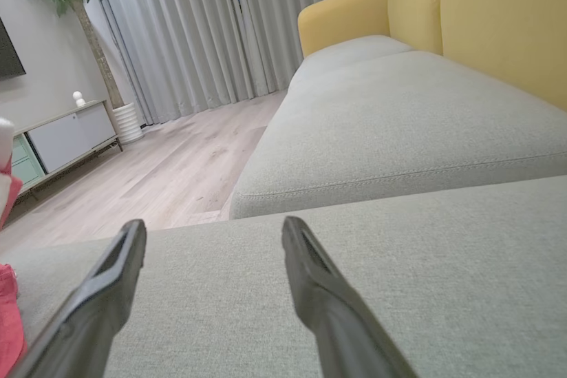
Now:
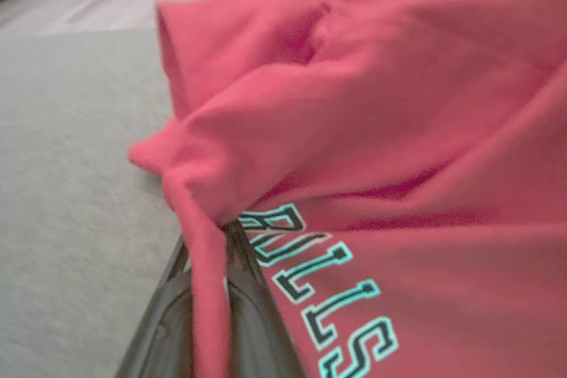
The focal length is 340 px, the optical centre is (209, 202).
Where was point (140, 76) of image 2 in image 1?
[208, 283]
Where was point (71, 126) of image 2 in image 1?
[164, 331]
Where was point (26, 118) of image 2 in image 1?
[129, 325]
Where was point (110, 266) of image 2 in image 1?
out of view
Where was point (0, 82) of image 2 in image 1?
hidden
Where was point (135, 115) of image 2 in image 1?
[210, 320]
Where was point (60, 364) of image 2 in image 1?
out of view
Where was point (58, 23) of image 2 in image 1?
[115, 198]
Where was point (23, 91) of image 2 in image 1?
hidden
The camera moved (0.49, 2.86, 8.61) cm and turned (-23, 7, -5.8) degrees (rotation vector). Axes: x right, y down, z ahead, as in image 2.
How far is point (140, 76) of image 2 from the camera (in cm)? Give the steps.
Match in image 1: (208, 283)
Lens distortion: small
With the camera's turn undone = (208, 283) rotated by (23, -7, 5.8) degrees = (165, 142)
Disparity in y = 142 − 76 = 66 px
Pixels from centre = 142 − 202 = -60 px
Depth = (focal length × move down − pixels from centre × move ahead) ÷ disparity = (340 × 2.86 − (-60) × 8.61) ÷ 66 = (972.4 − (-516.6)) ÷ 66 = 1489 ÷ 66 = 22.6 cm
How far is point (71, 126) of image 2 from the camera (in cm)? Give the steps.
Match in image 1: (164, 331)
Lens distortion: small
With the camera's turn undone = (164, 331) rotated by (23, -7, 5.8) degrees = (119, 183)
Disparity in y = 183 − 126 = 57 px
Pixels from centre = 183 − 202 = -19 px
Depth = (focal length × move down − pixels from centre × move ahead) ÷ disparity = (340 × 2.86 − (-19) × 8.61) ÷ 57 = (972.4 − (-163.59)) ÷ 57 = 1135.99 ÷ 57 = 19.9 cm
